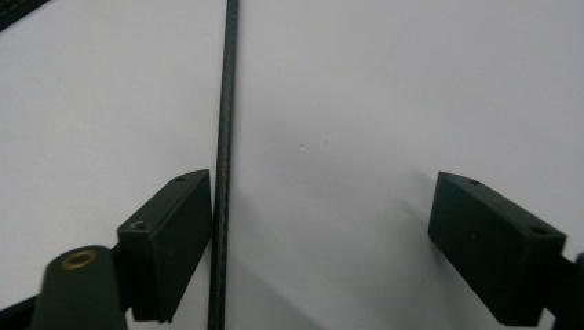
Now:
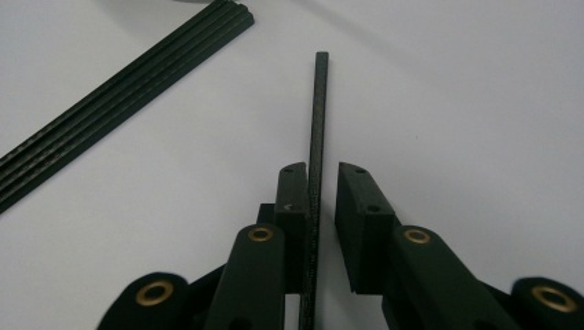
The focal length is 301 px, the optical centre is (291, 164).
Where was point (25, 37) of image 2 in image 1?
out of view
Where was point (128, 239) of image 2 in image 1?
[64, 89]
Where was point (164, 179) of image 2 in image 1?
[95, 42]
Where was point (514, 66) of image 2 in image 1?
out of view
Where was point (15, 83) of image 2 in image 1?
out of view
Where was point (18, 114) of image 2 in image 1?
out of view
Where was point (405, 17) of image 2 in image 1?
out of view
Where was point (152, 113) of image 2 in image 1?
out of view
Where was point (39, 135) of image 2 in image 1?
out of view
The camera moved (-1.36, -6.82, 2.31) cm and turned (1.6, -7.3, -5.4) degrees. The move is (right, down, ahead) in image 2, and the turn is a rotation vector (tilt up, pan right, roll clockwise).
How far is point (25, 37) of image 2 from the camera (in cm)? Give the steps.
Same point in image 1: out of view, so can't triangulate
Depth ≈ 17.7 cm
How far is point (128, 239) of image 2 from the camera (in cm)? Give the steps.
Same point in image 1: (64, 89)
Lens distortion: small
Corrected for the turn = (64, 89) rotated by (-1.6, 7.3, 5.4) degrees = (127, 86)
Shift in y = 86 − 239 = -153 px
Pixels from centre = 86 − 164 = -78 px
Depth = (focal length × move down − pixels from centre × move ahead) / shift = (301 × (-6.82) − (-78) × 2.31) / (-153) = (-2052.82 − (-180.18)) / (-153) = -1872.64 / (-153) = 12.2 cm
